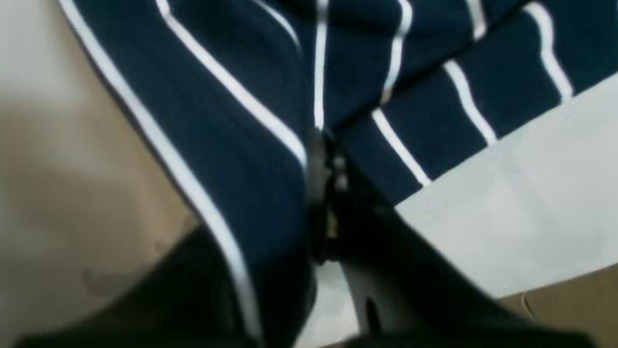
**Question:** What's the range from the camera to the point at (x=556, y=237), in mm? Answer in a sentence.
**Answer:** The point at (x=556, y=237) has a depth from the camera of 147 millimetres.

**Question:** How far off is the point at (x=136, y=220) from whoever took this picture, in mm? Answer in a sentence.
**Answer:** From the viewpoint of this photo, the point at (x=136, y=220) is 138 millimetres away.

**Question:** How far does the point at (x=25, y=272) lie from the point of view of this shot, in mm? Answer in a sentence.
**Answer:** In camera coordinates, the point at (x=25, y=272) has a depth of 156 millimetres.

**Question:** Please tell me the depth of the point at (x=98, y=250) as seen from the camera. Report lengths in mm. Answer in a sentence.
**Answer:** In this image, the depth of the point at (x=98, y=250) is roughly 147 millimetres.

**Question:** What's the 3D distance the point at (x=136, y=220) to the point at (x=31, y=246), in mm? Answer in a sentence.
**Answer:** The distance separating the point at (x=136, y=220) and the point at (x=31, y=246) is roughly 60 millimetres.

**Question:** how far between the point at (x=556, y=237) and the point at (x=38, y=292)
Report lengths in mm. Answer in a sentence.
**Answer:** Measured point to point, the point at (x=556, y=237) and the point at (x=38, y=292) are 260 millimetres apart.

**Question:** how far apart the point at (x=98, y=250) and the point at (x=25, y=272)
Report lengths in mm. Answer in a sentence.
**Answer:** The Euclidean distance from the point at (x=98, y=250) to the point at (x=25, y=272) measures 47 millimetres.

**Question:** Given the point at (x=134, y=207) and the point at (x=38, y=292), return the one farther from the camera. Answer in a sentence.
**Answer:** Of the pair the point at (x=134, y=207) and the point at (x=38, y=292), the one farther out is the point at (x=38, y=292).

